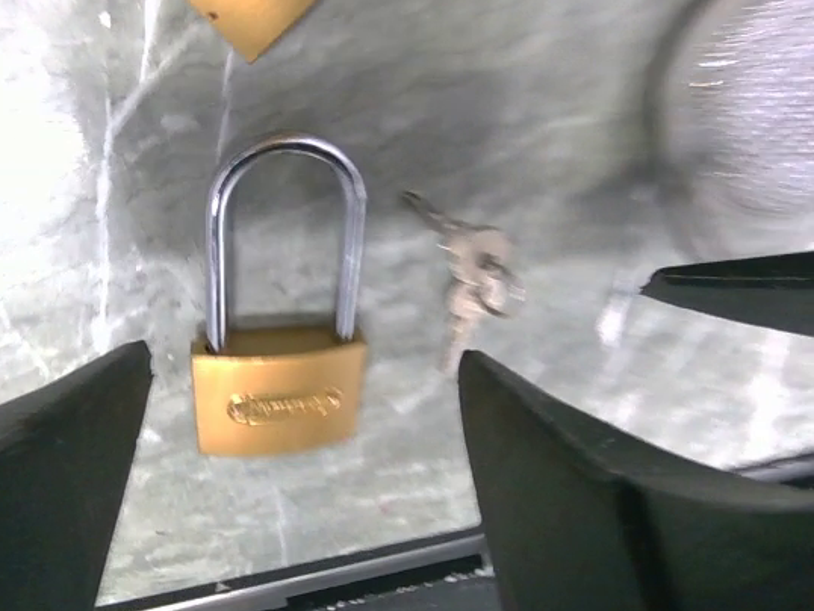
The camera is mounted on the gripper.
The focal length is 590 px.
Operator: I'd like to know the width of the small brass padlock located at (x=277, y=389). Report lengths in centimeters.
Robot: 4.8
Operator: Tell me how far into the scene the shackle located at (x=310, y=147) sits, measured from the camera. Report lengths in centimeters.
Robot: 16.6
